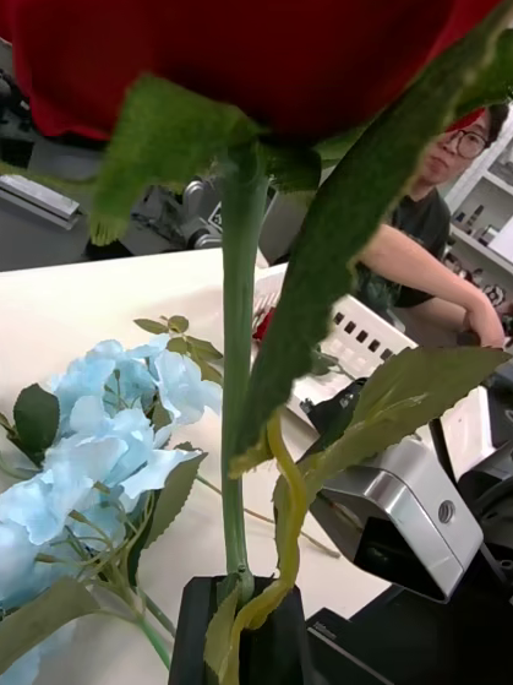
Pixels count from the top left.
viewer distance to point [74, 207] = 240 centimeters
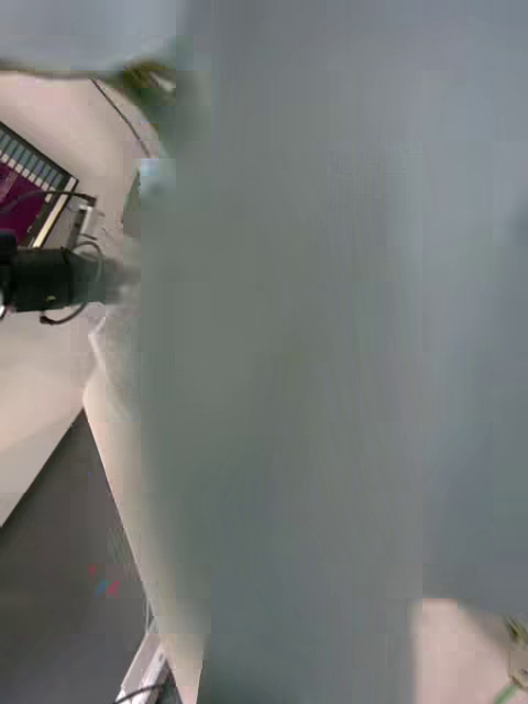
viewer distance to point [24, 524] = 276 centimeters
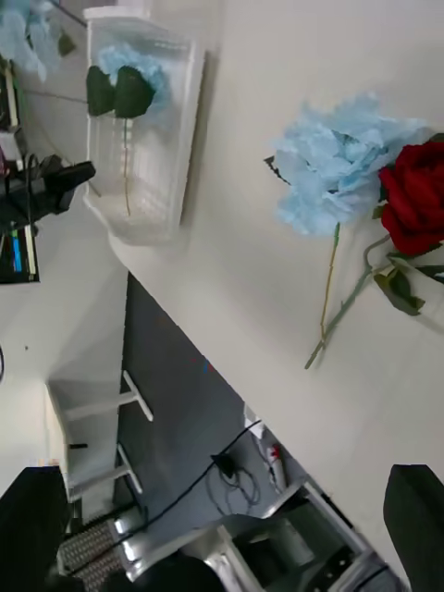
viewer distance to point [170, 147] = 70 centimeters
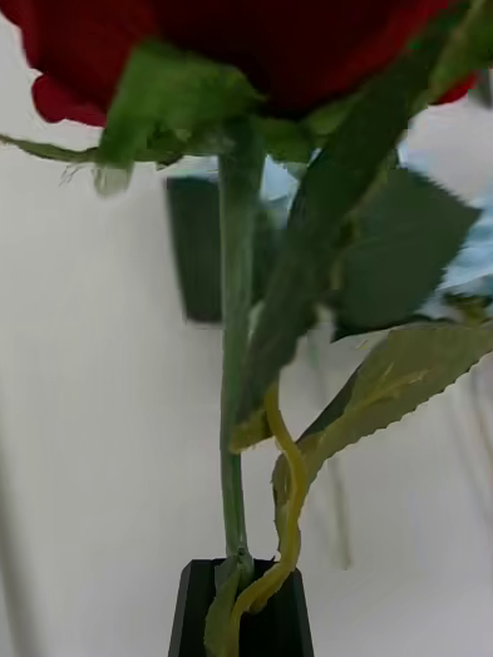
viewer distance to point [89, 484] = 31 centimeters
